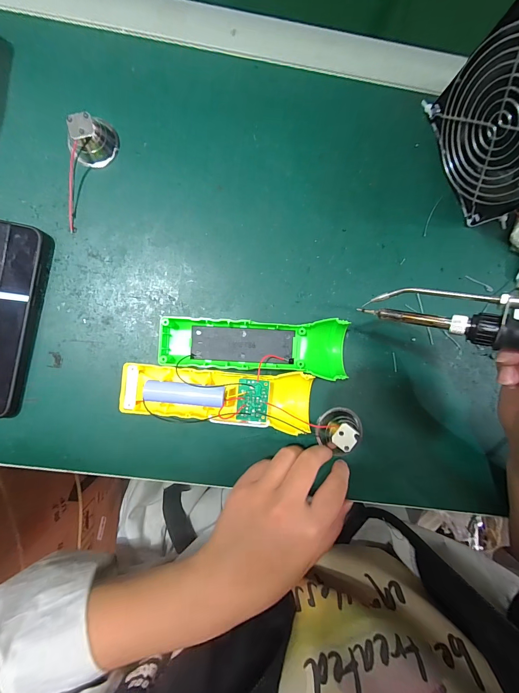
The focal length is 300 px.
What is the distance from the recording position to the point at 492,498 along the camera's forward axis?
28.2 cm

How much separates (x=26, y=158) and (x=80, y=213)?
0.216 feet

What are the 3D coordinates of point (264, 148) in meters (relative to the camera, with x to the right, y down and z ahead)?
(0.005, -0.187, 0.281)

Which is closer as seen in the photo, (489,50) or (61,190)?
(489,50)

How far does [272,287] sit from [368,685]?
281 millimetres

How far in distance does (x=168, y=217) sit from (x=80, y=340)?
138 millimetres

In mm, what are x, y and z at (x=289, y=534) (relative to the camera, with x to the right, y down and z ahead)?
(20, 125, 199)

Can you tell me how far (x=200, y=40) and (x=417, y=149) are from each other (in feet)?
0.752

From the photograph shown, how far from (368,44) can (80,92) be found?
27.1 centimetres

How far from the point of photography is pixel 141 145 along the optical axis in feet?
0.895

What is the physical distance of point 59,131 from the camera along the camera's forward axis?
264mm

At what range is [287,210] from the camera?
28.2 centimetres

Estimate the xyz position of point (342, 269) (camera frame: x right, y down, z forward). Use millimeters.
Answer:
(80, -74, 285)

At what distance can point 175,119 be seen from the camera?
27.3 cm

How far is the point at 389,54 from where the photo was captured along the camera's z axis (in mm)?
280

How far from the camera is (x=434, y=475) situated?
28.4 cm

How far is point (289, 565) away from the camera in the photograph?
198mm

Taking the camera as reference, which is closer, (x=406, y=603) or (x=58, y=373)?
(x=406, y=603)

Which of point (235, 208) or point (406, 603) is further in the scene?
point (235, 208)

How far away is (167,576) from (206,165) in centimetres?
34.2

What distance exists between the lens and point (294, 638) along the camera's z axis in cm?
19.6
